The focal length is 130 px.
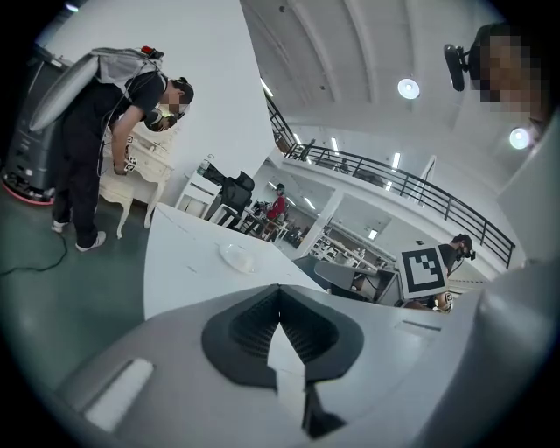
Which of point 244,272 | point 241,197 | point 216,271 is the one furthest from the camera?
point 241,197

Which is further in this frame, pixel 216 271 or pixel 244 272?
pixel 244 272

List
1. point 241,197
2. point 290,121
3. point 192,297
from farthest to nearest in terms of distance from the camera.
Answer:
point 290,121, point 241,197, point 192,297

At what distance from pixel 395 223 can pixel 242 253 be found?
372.3 centimetres

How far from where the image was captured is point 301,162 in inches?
151.30

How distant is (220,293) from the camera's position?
219mm

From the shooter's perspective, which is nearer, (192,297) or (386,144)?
(192,297)

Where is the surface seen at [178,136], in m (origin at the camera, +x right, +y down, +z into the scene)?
(-1.205, -0.993, 1.177)

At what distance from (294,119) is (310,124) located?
0.90 m

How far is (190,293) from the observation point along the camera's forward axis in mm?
174

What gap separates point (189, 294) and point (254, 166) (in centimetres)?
231.7

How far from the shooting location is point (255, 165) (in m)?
2.21

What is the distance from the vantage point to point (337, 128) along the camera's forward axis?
4.12 metres

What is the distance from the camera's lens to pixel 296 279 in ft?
1.74

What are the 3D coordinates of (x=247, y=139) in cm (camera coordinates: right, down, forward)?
(-51.2, -127.2, 185.0)

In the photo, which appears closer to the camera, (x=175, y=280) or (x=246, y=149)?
(x=175, y=280)

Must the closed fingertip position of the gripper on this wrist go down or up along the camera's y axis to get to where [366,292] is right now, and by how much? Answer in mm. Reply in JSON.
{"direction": "down", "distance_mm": 42}

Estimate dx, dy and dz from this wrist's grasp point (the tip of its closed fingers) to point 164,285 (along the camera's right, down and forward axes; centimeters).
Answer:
(-18.4, 4.6, 4.1)

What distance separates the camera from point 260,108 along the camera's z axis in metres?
1.70

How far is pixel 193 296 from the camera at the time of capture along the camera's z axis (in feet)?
0.57

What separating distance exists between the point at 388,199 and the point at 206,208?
3.32 meters

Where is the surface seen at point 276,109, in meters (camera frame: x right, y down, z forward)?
(-0.114, -3.265, 3.216)

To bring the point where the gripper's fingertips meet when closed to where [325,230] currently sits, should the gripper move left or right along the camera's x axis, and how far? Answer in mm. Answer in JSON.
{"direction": "right", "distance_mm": 1143}

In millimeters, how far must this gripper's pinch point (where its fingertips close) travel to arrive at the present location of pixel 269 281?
309

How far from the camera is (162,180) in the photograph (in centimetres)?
103.7

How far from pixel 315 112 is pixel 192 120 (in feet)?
16.64

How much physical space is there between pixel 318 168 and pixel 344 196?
107.1 centimetres
